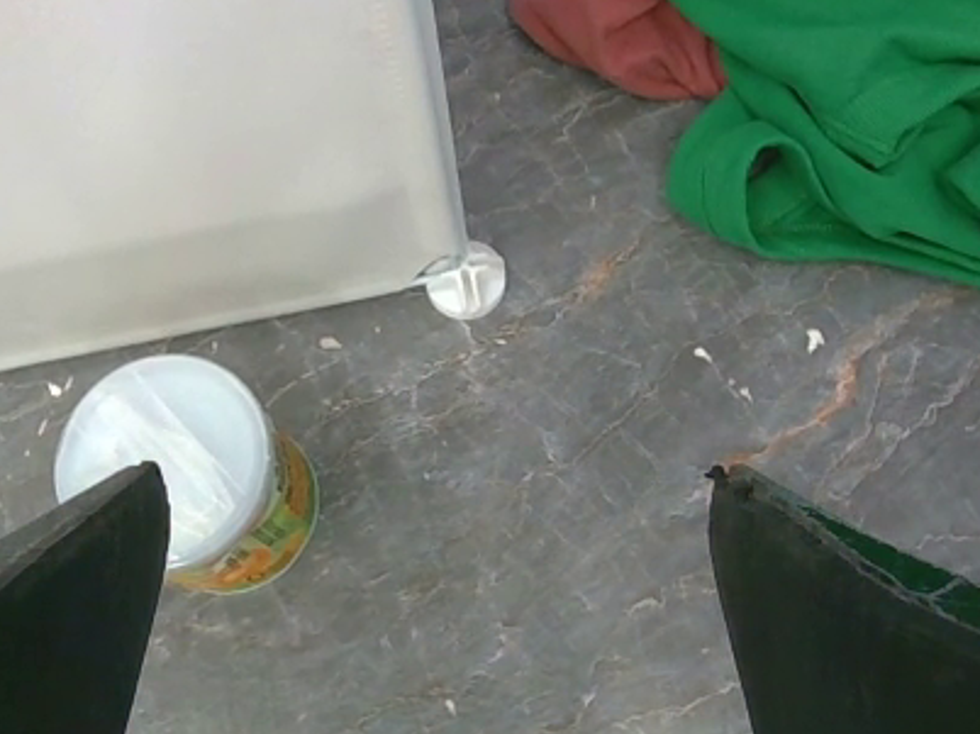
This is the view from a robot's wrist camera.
Would a person facing the camera need to reach to their right to get the green cloth located at (903,120)?
Answer: No.
Of the two upright gridlines in a rule-of-thirds overlay, which one, right or left, is closer to the green cloth located at (903,120)?
Answer: Right.
